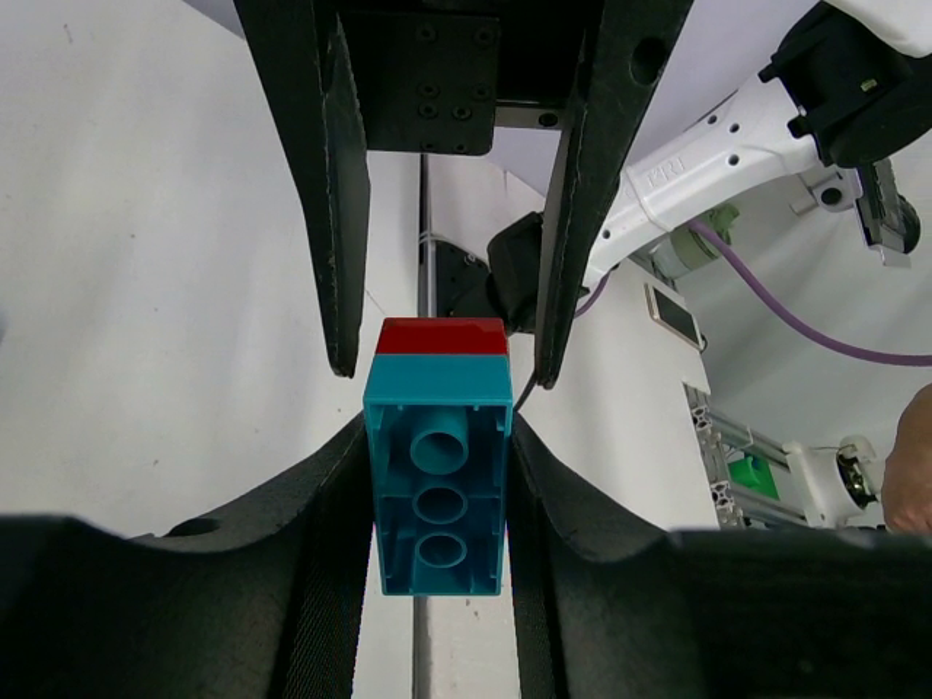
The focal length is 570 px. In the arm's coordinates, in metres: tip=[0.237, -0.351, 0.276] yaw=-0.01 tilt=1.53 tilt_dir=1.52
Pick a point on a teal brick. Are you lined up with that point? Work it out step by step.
Teal brick: at (439, 488)
Going straight down, the gripper lands at: (441, 420)
Gap right in the picture ≈ -0.002 m
Gap up in the picture ≈ -0.021 m
Picture right, in the arm's axes = (cos(yaw), sin(yaw)) = (cos(-0.01), sin(-0.01)) = (1.000, -0.010)
Picture up, in the arm's axes = (-sin(yaw), cos(yaw)) = (0.010, 1.000)
Move = gap right · picture right + gap up · picture up = -0.002 · (1.000, -0.010) + (-0.021) · (0.010, 1.000) = (-0.002, -0.021) m
Target = tip + move = (0.237, -0.351) + (-0.002, -0.021) = (0.235, -0.372) m
Length of the move = √((-0.002)² + (-0.021)²) = 0.021 m
Lined up (within 0.02 m)? 0.021 ≥ 0.02, so no
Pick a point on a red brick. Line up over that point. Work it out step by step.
Red brick: at (440, 340)
Going straight down, the gripper lands at: (441, 420)
Gap right in the picture ≈ -0.013 m
Gap up in the picture ≈ 0.010 m
Picture right, in the arm's axes = (cos(yaw), sin(yaw)) = (cos(-0.01), sin(-0.01)) = (1.000, -0.010)
Picture up, in the arm's axes = (-sin(yaw), cos(yaw)) = (0.010, 1.000)
Move = gap right · picture right + gap up · picture up = -0.013 · (1.000, -0.010) + 0.010 · (0.010, 1.000) = (-0.013, 0.010) m
Target = tip + move = (0.237, -0.351) + (-0.013, 0.010) = (0.224, -0.341) m
Length of the move = √((-0.013)² + 0.010²) = 0.016 m
Lined up before moving (within 0.02 m)? 0.016 < 0.02, so yes
